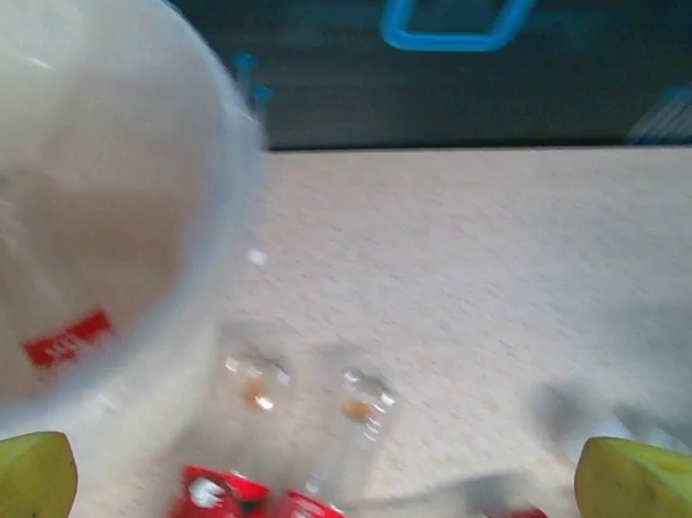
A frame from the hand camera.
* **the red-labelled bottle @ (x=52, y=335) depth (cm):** 35.1
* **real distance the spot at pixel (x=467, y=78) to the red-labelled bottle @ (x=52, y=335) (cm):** 46.8
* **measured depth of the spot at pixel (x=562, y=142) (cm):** 69.1
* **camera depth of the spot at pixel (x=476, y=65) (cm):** 54.7
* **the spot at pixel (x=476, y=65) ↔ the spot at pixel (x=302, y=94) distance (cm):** 18.3
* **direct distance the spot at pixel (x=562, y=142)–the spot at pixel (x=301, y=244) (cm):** 38.4
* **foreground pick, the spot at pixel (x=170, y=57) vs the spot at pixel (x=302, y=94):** spot at pixel (x=170, y=57)
